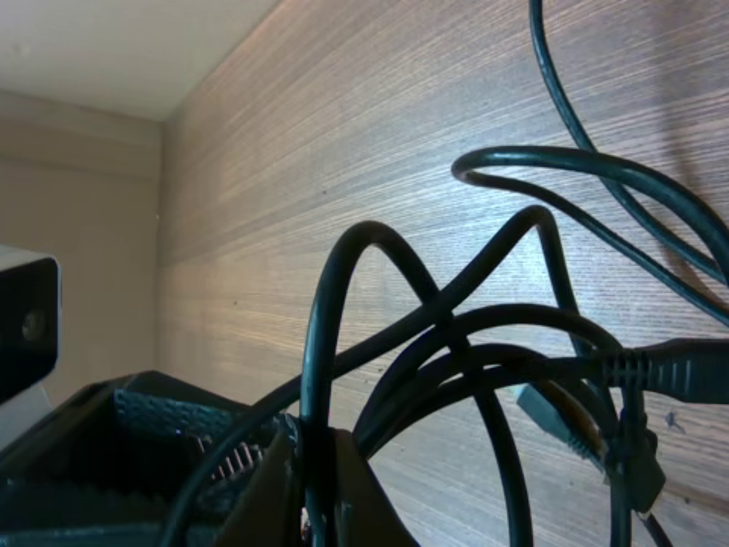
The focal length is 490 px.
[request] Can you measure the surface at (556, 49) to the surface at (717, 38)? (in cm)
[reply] about 7.5 cm
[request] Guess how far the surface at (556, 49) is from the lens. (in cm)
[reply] about 27.5 cm
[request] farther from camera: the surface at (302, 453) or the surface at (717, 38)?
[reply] the surface at (717, 38)
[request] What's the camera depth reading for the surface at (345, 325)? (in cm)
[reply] about 41.7 cm
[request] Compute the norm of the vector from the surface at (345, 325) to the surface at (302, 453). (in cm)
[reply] about 33.5 cm
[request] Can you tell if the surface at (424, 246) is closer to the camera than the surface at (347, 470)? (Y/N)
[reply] N
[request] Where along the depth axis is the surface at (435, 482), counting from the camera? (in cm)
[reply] about 33.3 cm
